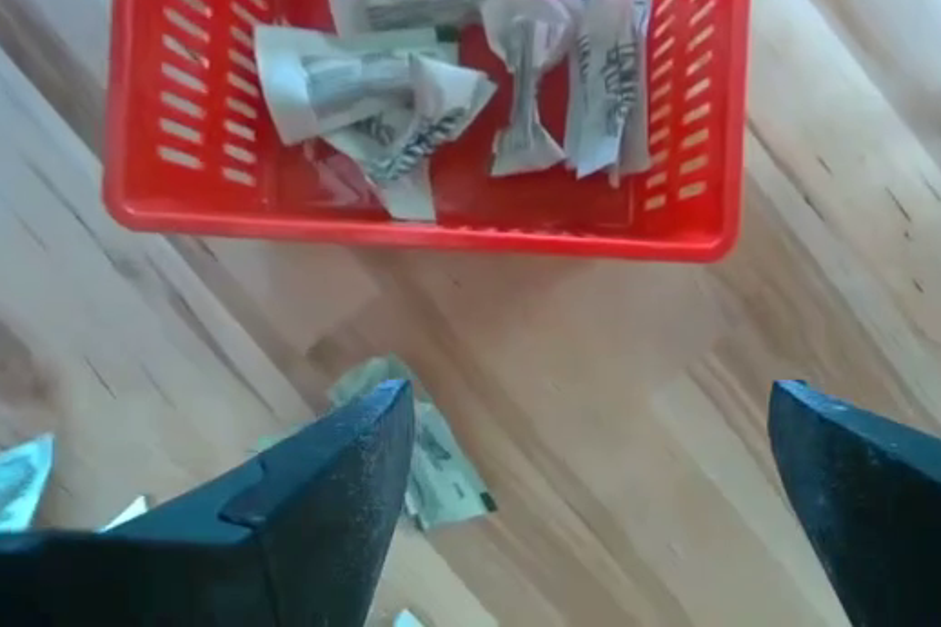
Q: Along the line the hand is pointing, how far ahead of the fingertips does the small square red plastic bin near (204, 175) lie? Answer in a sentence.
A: Looking down the gripper's axis, the fingertips are behind the small square red plastic bin near (204, 175) by 6.9 cm.
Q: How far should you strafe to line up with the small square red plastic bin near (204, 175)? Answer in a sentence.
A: The lateral move that lines the hand up with the small square red plastic bin near (204, 175) is 10.6 cm to the left.
